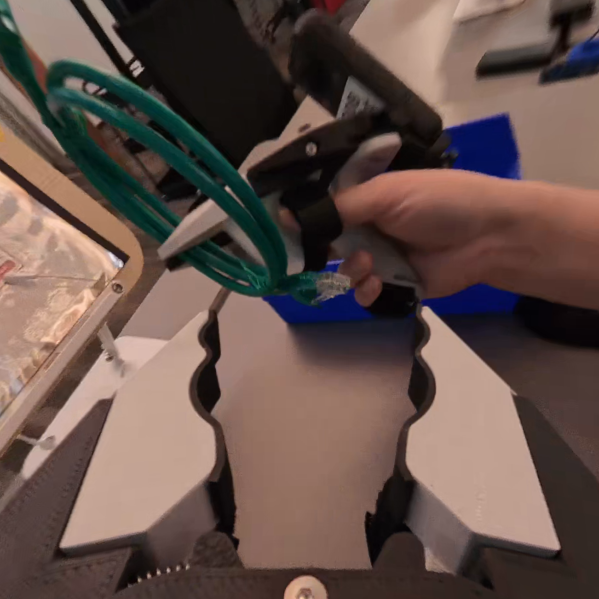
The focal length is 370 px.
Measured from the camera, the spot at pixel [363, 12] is 1367mm away.
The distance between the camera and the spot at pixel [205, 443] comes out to 76mm.
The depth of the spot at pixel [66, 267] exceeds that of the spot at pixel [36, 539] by 344mm.
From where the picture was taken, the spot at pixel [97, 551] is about 57mm away.
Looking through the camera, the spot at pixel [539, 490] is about 61mm away.
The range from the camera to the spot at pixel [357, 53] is 245mm.
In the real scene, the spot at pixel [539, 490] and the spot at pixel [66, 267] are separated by 447mm, point to point.
